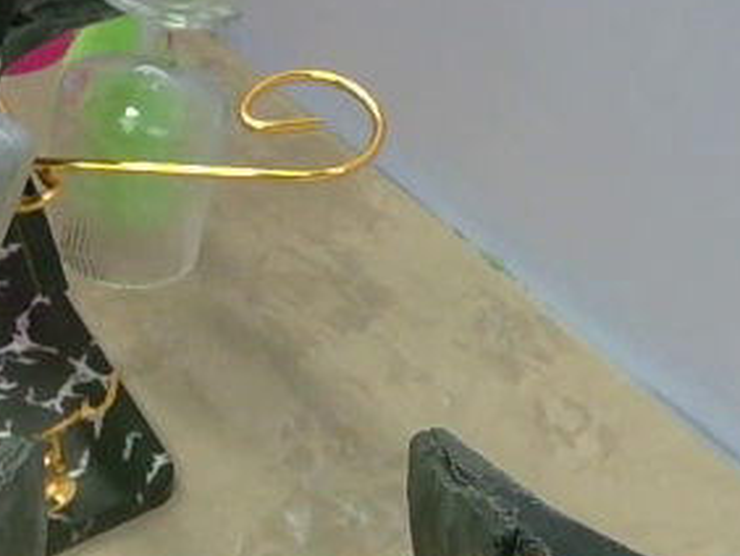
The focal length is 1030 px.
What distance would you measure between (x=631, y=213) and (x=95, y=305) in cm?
34.7

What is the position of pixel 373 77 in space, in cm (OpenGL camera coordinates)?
(0.1, 15.0, -79.0)

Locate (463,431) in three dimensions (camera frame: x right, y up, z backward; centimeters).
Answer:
(5.6, -9.5, -64.4)

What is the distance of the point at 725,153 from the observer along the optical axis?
1.993 feet

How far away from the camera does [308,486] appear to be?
1.965 feet

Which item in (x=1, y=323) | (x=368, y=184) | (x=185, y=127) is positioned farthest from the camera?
(x=368, y=184)

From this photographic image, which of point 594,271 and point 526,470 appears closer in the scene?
point 526,470

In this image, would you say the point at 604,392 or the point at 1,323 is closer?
the point at 1,323

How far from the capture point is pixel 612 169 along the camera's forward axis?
2.188 feet

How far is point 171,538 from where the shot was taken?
56.1 centimetres

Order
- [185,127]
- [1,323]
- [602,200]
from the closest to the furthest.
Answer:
[185,127]
[1,323]
[602,200]

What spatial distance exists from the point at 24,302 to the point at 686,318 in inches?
16.37

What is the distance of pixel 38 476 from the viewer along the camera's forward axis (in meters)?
0.138

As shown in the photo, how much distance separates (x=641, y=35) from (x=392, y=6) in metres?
0.198

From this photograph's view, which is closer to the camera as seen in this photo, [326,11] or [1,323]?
[1,323]

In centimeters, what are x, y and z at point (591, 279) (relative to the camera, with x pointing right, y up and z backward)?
(14.5, -0.2, -71.4)

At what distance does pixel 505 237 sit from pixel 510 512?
654 millimetres

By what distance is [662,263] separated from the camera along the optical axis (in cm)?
66.8

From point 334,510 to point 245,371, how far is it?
0.112 meters

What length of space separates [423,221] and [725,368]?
0.753ft

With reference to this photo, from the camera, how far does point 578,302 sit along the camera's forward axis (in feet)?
2.380

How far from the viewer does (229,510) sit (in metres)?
0.580

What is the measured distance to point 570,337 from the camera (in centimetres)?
71.2
